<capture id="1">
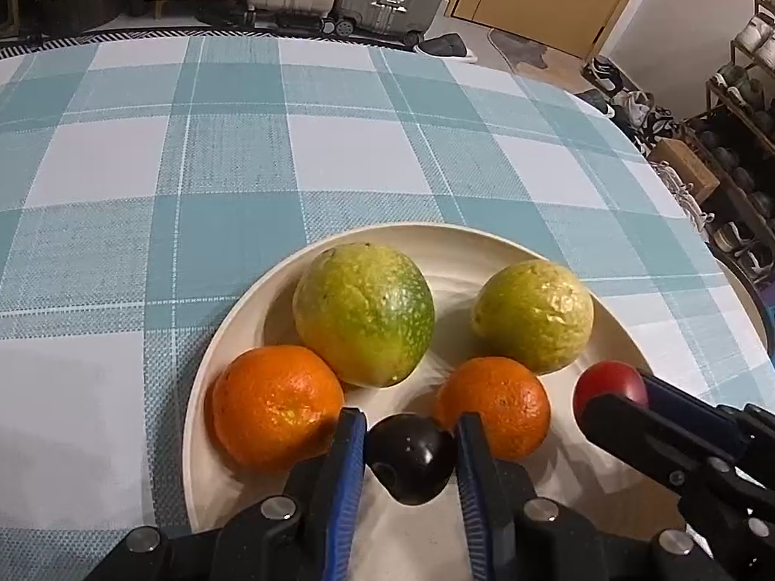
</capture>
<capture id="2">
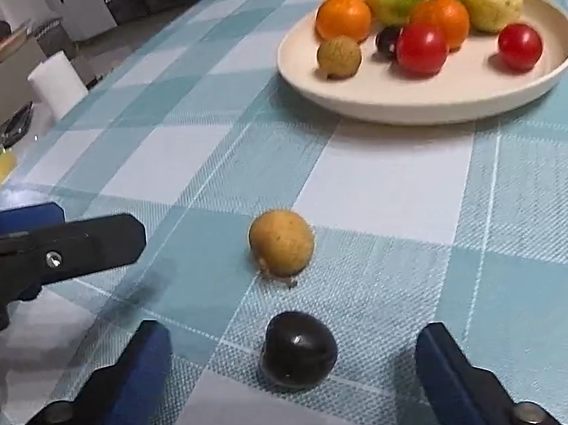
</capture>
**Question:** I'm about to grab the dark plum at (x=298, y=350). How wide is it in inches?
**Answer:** 1.0

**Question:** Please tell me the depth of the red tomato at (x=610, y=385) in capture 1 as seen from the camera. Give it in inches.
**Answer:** 6.3

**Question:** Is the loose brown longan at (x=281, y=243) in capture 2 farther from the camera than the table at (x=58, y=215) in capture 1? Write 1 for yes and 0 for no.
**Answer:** 0

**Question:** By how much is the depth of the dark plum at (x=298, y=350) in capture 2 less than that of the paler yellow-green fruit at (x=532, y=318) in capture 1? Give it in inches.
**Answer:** 2.1

